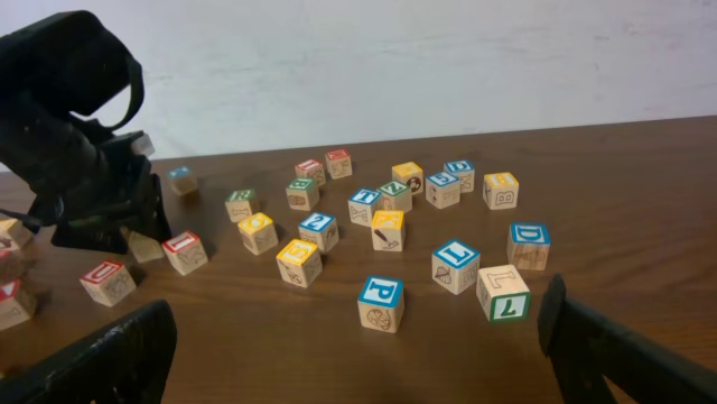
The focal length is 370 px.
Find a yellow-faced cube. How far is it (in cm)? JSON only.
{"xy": [299, 257], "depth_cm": 33.6}
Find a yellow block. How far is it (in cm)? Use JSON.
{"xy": [387, 218], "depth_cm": 36.9}
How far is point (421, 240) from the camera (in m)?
0.386
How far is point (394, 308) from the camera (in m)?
0.275
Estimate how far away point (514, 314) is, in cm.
28.4
